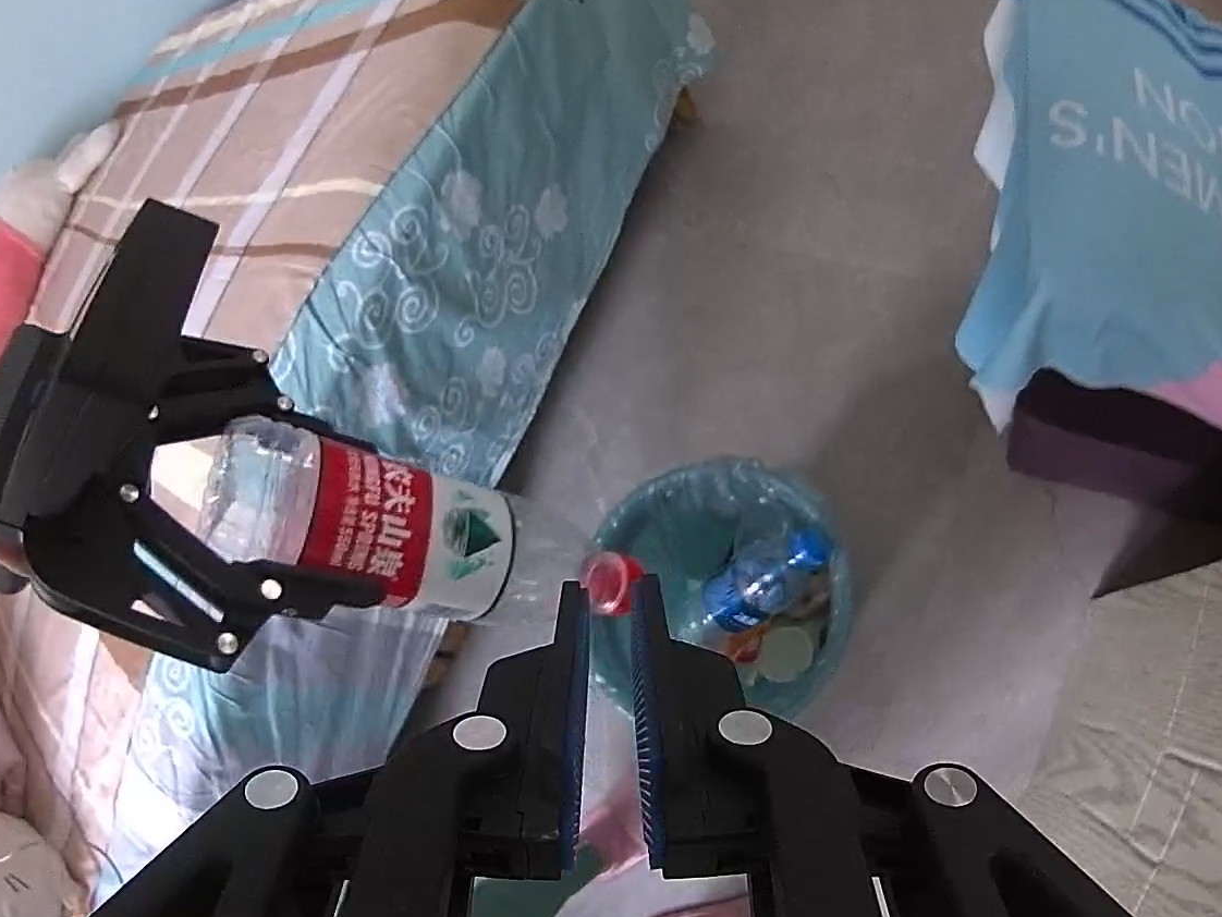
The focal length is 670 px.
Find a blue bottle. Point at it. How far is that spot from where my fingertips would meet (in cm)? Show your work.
Where the fingertips would meet: at (609, 624), depth ≈ 12.9 cm
Blue bottle: at (768, 575), depth ≈ 53.9 cm
Ahead = object depth - fingertip depth = 53.9 - 12.9 = 41.0 cm
Right of the fingertips ≈ 13.6 cm
Down from the fingertips ≈ 7.6 cm
Distance = sqrt(ahead^2 + right^2 + down^2) = sqrt(41.0^2 + 13.6^2 + 7.6^2) = 43.9 cm
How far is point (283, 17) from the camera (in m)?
0.91
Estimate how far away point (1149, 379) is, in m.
0.34
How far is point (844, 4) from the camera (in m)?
0.99
